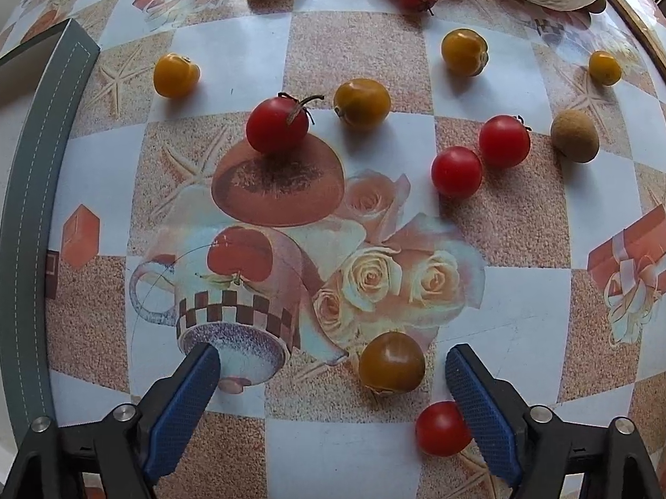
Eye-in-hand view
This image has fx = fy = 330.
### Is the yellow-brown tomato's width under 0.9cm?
No.

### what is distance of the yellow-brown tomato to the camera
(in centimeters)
Looks like 10cm.

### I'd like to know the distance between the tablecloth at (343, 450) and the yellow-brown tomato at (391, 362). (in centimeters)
Roughly 5cm.

